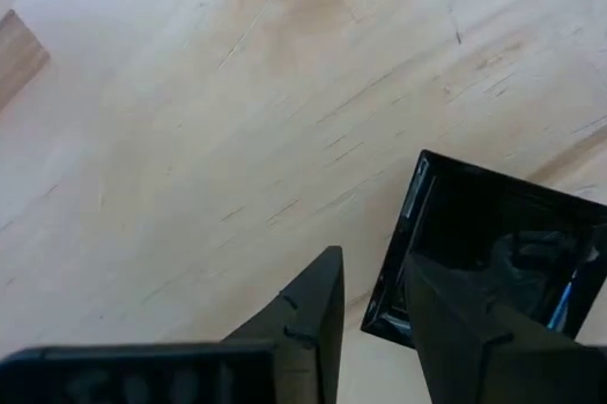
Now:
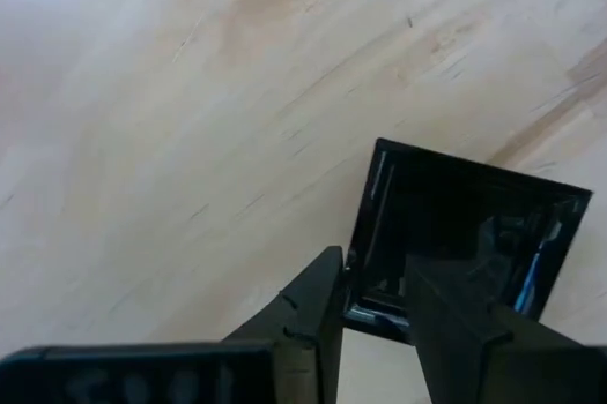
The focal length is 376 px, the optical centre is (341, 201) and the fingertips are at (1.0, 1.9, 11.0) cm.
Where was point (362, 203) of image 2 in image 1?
[401, 213]
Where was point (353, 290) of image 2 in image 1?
[384, 299]
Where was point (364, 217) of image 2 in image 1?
[401, 227]
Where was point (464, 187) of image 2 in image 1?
[505, 203]
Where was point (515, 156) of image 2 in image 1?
[555, 175]
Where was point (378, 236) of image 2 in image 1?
[413, 246]
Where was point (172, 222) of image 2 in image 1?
[206, 222]
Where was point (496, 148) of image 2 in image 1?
[537, 166]
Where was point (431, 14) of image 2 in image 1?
[481, 31]
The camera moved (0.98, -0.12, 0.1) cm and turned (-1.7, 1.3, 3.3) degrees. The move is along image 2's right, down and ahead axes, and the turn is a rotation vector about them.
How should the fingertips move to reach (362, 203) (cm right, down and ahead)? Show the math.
Same point in image 1: (401, 213)
Lens distortion: small
Without the rotation = (401, 213) rotated by (1.7, -1.3, -3.3) degrees = (393, 199)
Parallax in x = 393 − 362 = 31 px
Pixels from centre = 393 − 341 = 52 px
Depth = (focal length × move right − pixels from centre × move ahead) / parallax = (376 × 0.98 − 52 × 0.1) / 31 = (368.48 − 5.2) / 31 = 363.28 / 31 = 11.7 cm
Right of the camera = (x − centre x) × depth / focal length = (362 − 341) × 11.7 / 376 = 0.7 cm
Down from the camera = (y − centre y) × depth / focal length = (203 − 201) × 11.7 / 376 = 0.1 cm
Offset = (right, down, depth) − fingertips = (0.7, 0.1, 11.7) − (1.0, 1.9, 11.0) = (-0.3, -1.8, 0.7) cm
Is that point where the fingertips would close? maybe
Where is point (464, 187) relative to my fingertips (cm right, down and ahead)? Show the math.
Same point in image 1: (505, 203)
Lens distortion: small
Without the rotation = (505, 203) rotated by (1.7, -1.3, -3.3) degrees = (495, 183)
Parallax in x = 495 − 464 = 31 px
Pixels from centre = 495 − 341 = 154 px
Depth = (focal length × move right − pixels from centre × move ahead) / parallax = (376 × 0.98 − 154 × 0.1) / 31 = (368.48 − 15.4) / 31 = 353.08 / 31 = 11.4 cm
Right of the camera = (x − centre x) × depth / focal length = (464 − 341) × 11.4 / 376 = 3.7 cm
Down from the camera = (y − centre y) × depth / focal length = (187 − 201) × 11.4 / 376 = -0.4 cm
Offset = (right, down, depth) − fingertips = (3.7, -0.4, 11.4) − (1.0, 1.9, 11.0) = (2.7, -2.3, 0.4) cm
Is that point where the fingertips would close? no
